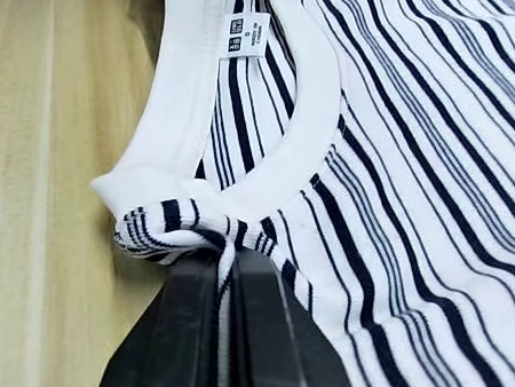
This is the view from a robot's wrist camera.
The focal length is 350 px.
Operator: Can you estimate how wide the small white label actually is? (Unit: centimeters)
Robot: 1.9 centimeters.
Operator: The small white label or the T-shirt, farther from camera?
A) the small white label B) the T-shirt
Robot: A)
